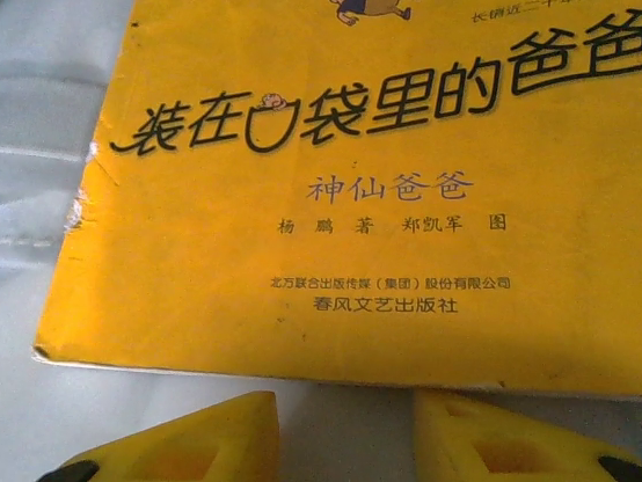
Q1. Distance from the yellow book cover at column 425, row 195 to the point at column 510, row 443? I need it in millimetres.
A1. 44

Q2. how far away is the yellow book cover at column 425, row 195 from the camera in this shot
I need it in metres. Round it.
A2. 0.09

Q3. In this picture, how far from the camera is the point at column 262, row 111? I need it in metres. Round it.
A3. 0.10

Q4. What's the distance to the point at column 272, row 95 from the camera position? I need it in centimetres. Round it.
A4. 11

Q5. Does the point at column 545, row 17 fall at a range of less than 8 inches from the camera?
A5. Yes

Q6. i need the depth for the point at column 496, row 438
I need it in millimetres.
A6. 69

